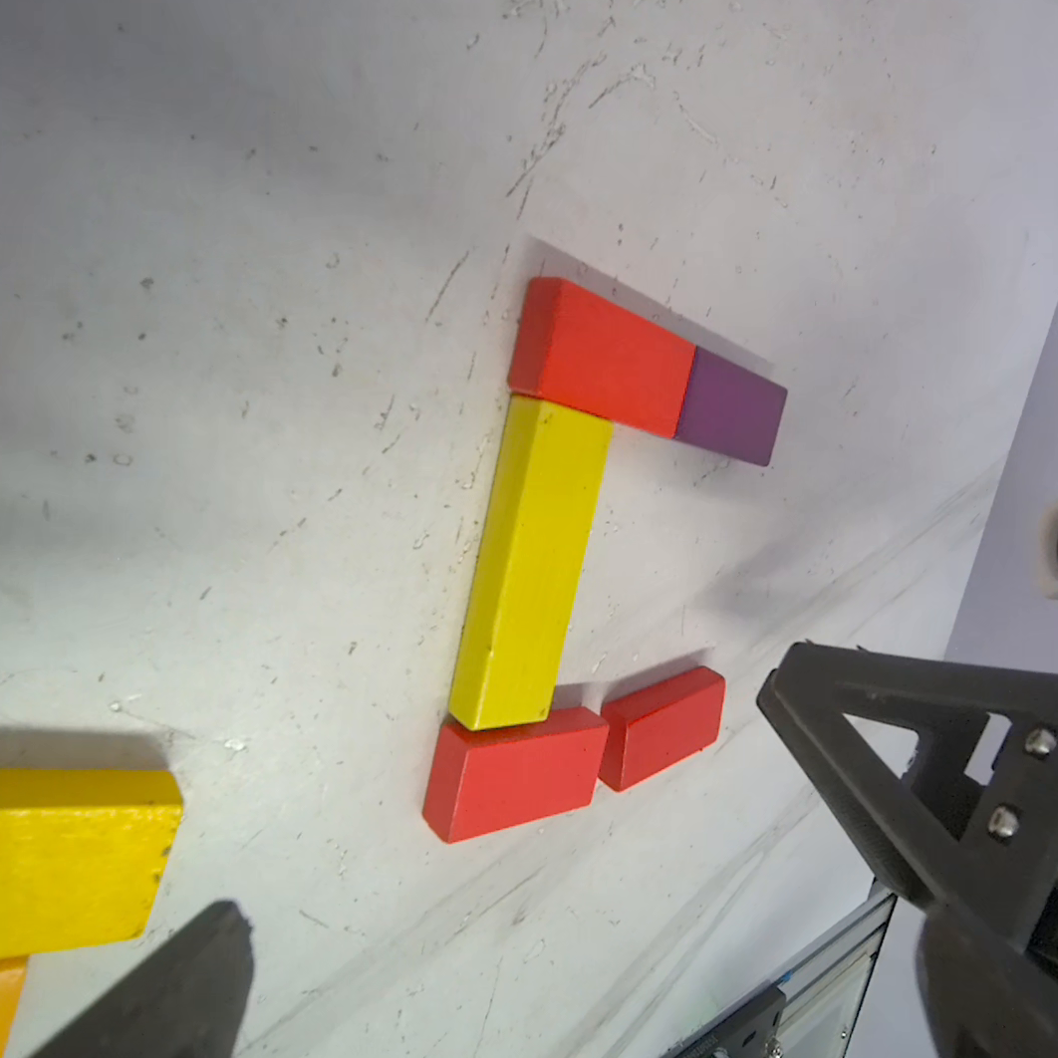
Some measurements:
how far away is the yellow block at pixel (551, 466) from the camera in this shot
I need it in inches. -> approximately 7 in
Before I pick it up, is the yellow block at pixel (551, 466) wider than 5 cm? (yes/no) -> no
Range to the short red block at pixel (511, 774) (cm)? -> approximately 21 cm
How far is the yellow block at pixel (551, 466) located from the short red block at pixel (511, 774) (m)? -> approximately 0.09 m
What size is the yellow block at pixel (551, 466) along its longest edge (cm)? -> approximately 9 cm
